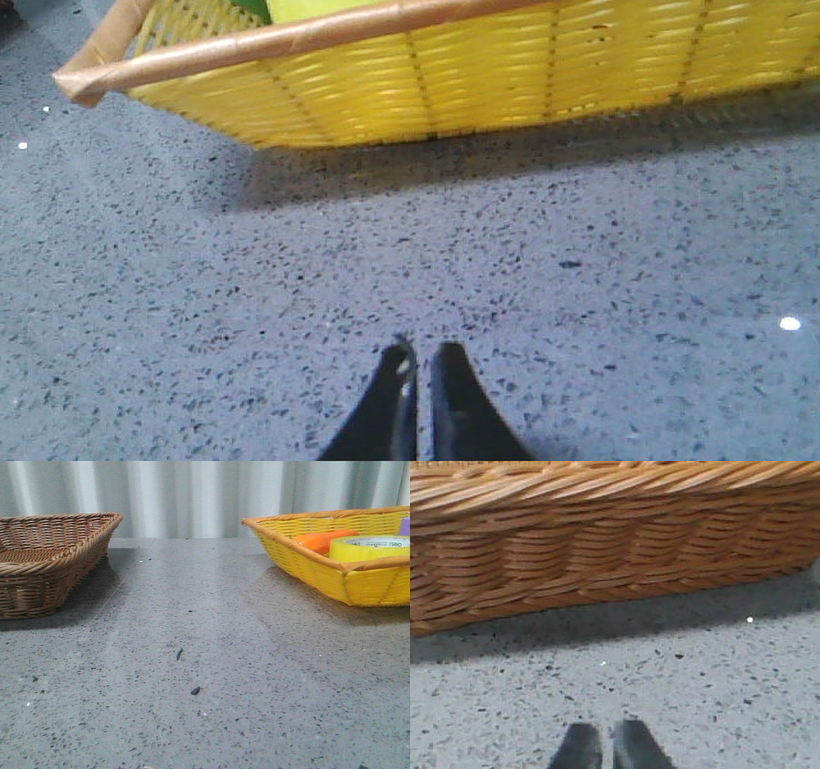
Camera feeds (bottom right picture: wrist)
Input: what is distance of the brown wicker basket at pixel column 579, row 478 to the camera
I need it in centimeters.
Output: 17.5 cm
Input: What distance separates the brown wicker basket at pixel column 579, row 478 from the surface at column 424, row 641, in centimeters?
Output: 8.5 cm
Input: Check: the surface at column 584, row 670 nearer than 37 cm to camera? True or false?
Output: True
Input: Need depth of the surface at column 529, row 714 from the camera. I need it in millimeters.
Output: 190 mm
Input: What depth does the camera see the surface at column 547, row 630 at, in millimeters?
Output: 226 mm
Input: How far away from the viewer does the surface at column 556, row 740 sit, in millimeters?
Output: 182 mm
